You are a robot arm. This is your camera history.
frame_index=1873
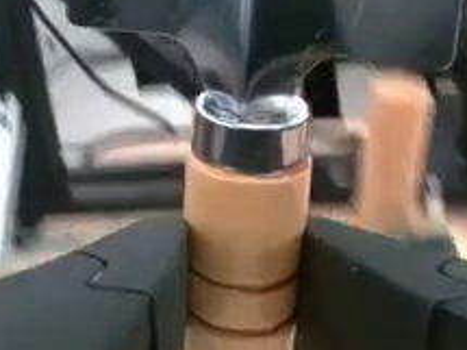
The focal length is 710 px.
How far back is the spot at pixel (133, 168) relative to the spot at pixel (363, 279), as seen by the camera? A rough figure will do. 0.55 meters.
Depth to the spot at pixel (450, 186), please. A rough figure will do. 0.53 meters.
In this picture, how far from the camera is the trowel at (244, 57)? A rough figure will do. 0.09 meters.
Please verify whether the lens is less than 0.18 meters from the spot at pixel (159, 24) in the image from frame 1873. Yes.
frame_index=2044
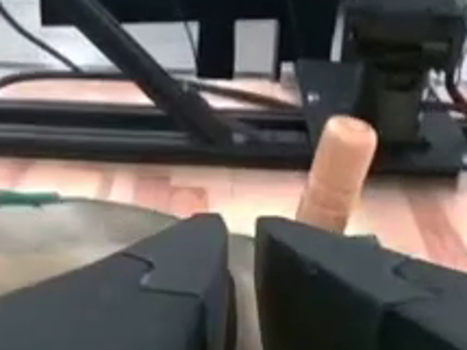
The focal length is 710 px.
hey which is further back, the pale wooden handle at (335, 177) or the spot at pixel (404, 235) The spot at pixel (404, 235).
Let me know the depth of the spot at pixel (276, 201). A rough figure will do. 0.54 meters.
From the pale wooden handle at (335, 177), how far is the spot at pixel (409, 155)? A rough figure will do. 0.36 meters.
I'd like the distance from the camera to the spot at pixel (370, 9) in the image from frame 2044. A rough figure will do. 0.51 meters.
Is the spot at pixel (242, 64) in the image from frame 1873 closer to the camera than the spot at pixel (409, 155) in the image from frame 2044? Yes.
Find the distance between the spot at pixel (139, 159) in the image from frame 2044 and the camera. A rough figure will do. 0.57 meters.
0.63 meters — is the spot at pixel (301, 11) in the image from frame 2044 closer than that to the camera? No.
